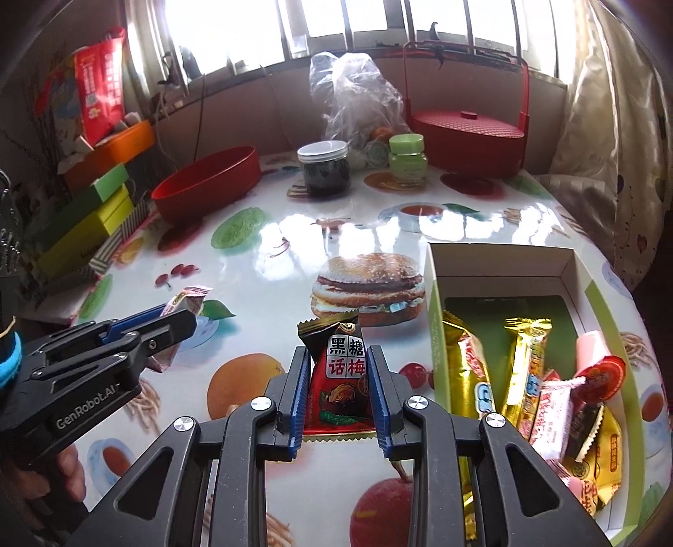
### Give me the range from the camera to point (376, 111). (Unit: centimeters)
Roughly 34.7 centimeters.

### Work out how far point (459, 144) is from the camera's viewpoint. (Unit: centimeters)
About 31.5 centimeters.

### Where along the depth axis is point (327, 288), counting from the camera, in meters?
0.218 meters, roughly.

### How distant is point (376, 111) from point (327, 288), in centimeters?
My estimate is 32.0 centimeters.

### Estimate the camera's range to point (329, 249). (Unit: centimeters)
The depth is 25.3 centimeters.

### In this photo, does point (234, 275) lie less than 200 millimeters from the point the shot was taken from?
no

